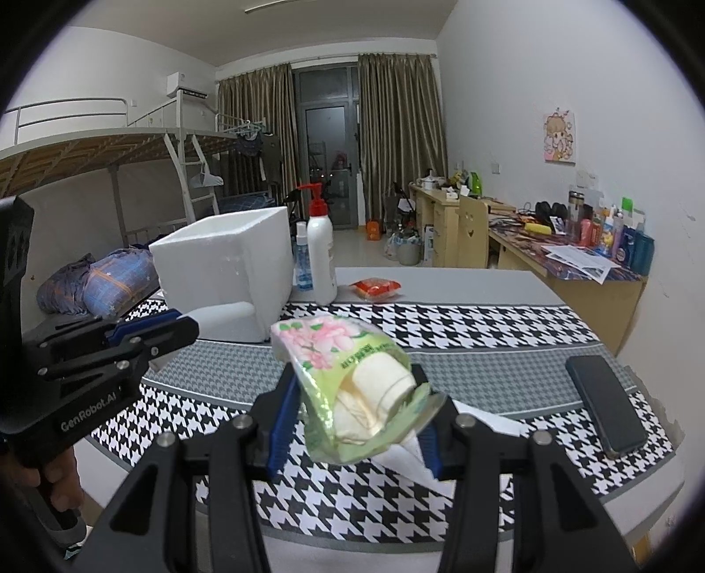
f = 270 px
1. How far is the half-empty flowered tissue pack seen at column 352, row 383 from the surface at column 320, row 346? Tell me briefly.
About 2.4 cm, straight-line.
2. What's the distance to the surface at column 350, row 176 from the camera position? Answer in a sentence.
I'd estimate 372.8 cm.
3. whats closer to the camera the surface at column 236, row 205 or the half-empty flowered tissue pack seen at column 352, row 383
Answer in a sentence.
The half-empty flowered tissue pack seen at column 352, row 383 is nearer the lens.
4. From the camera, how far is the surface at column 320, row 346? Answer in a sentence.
It's 11.8 cm away.
